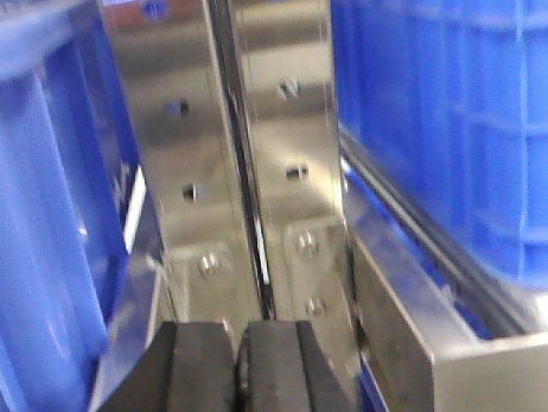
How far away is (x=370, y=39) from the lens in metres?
0.483

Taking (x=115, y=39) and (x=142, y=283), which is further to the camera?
(x=142, y=283)

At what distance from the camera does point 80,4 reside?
28.5 centimetres

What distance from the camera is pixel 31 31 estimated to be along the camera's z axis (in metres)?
0.204

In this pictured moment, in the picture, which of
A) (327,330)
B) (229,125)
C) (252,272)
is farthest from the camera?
(327,330)

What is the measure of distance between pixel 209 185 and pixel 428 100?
0.160 m

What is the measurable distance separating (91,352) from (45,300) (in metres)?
0.049

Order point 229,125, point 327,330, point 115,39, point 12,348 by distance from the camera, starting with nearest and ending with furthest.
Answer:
point 12,348, point 115,39, point 229,125, point 327,330

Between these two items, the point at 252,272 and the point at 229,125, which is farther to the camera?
the point at 252,272

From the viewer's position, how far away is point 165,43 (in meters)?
0.269

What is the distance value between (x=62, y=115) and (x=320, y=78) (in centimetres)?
13.0

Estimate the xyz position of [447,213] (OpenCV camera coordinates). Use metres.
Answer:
(0.105, 0.004, 0.371)

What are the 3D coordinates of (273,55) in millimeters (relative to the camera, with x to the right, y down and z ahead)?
(0, -74, 288)

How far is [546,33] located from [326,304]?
0.194 metres

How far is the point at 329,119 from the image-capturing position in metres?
0.313

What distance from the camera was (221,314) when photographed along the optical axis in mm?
355

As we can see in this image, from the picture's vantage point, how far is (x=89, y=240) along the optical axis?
0.309 metres

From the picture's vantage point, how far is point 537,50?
0.887ft

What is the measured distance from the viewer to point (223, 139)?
0.980ft

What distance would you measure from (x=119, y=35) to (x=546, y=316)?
24.5 cm

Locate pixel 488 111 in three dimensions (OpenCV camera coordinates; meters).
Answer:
(0.105, -0.047, 0.303)

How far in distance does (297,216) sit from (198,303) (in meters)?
0.078
